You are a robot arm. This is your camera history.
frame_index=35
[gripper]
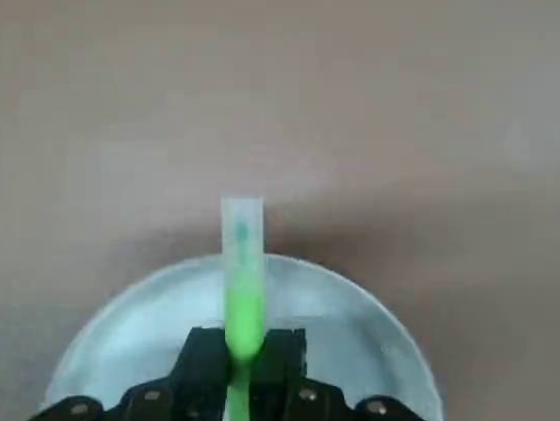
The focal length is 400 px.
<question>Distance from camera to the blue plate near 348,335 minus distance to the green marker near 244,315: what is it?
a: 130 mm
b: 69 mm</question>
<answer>b</answer>
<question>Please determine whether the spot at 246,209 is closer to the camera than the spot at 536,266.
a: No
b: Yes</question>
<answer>b</answer>
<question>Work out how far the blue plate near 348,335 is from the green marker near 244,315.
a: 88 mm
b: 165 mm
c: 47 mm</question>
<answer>a</answer>
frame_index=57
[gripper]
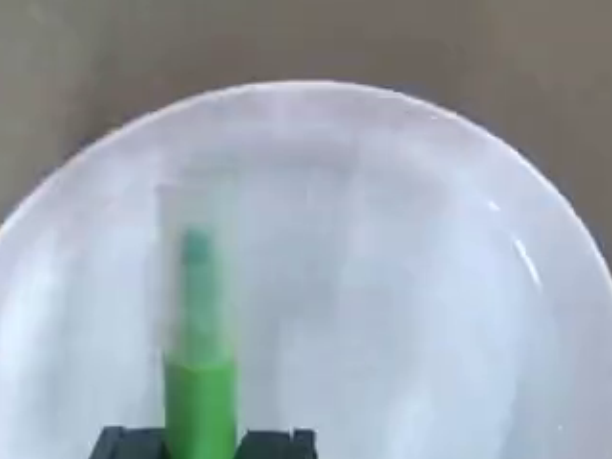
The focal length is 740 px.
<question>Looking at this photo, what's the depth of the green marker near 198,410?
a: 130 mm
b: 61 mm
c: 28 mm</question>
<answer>a</answer>
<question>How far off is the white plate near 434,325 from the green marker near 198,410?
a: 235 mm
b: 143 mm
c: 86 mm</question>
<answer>c</answer>
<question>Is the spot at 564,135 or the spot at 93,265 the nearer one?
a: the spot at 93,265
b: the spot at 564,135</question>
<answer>a</answer>
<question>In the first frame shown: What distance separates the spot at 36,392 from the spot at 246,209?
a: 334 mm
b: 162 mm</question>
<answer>b</answer>
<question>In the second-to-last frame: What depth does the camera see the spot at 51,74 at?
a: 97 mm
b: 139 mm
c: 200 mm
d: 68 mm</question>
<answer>c</answer>
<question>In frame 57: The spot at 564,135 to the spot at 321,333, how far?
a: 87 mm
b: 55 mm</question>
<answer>a</answer>
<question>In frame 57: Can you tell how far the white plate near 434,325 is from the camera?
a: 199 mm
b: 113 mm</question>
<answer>a</answer>
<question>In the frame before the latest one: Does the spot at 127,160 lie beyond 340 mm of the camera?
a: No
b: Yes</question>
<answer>a</answer>
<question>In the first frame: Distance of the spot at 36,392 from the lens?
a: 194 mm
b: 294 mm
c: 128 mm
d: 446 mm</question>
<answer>a</answer>
